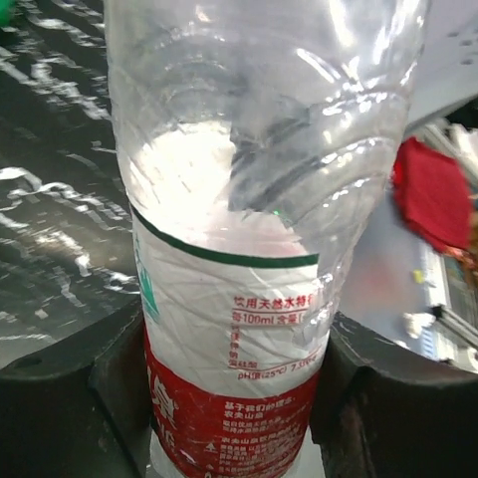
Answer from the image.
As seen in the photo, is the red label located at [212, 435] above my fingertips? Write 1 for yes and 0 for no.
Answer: 0
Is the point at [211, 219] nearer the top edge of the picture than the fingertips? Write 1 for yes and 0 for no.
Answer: 1
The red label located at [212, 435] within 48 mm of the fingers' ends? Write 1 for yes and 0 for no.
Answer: 0
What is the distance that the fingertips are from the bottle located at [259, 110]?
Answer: Around 0.097 m
